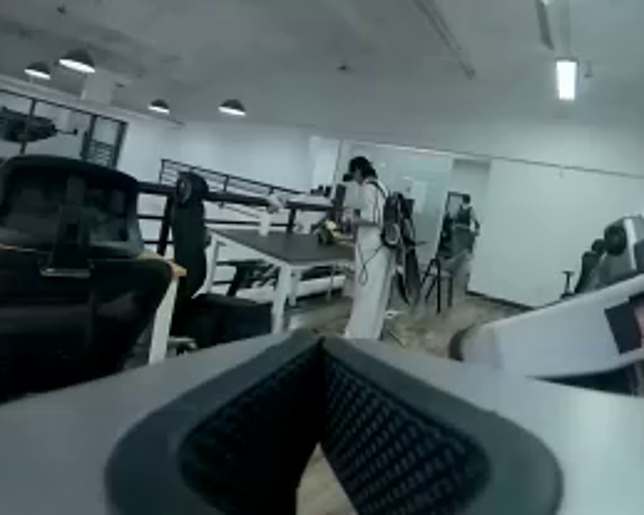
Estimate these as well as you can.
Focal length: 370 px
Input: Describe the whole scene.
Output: The view is tilted and looks across a bright indoor room with white walls, ceiling lamps and a dark railing. A person in light clothes with a backpack stands beside a table with a dark top and pale legs, and someone else is visible further back. A black office chair is on the left, and the gripper's dark, textured fingers are at the bottom.
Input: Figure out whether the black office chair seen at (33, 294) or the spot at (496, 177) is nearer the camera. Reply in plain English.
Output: Looks like the black office chair seen at (33, 294).
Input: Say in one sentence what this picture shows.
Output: A person wearing a backpack stands at a dark-topped table in a white-walled office-like room, seen past a gripper at the bottom of the view.
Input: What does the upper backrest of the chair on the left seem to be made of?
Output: Black mesh in a dark frame
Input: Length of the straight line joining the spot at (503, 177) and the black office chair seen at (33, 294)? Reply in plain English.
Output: Around 5.92 meters.
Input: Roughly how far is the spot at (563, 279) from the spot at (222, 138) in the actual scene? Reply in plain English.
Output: They're about 6.06 meters apart.
